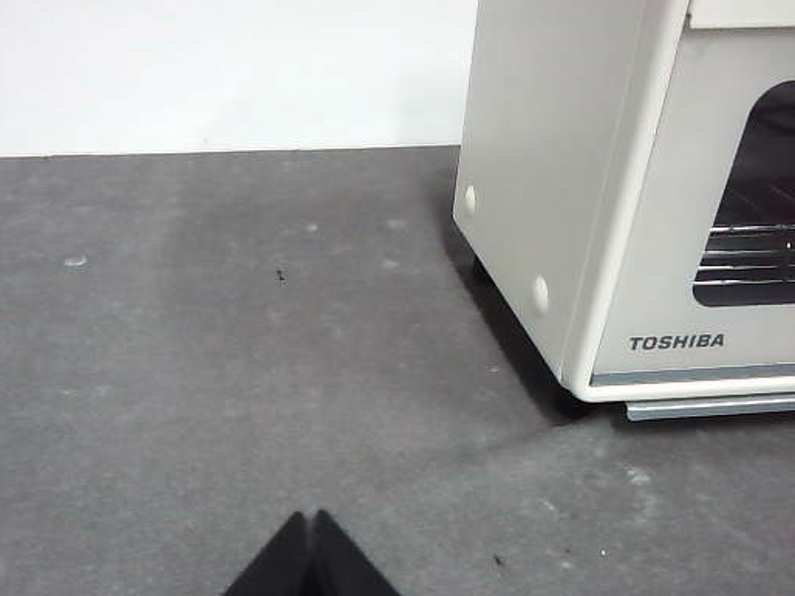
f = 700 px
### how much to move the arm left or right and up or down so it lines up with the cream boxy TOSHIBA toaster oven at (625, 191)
11.3 centimetres to the right; 3.9 centimetres up

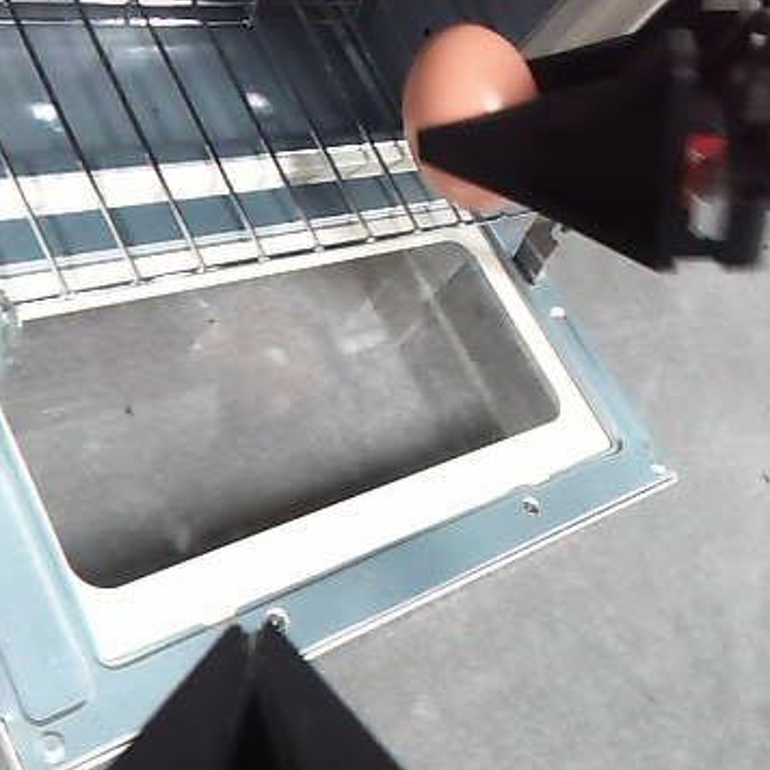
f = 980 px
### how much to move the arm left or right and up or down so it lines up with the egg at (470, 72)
7.1 centimetres to the right; 6.3 centimetres up

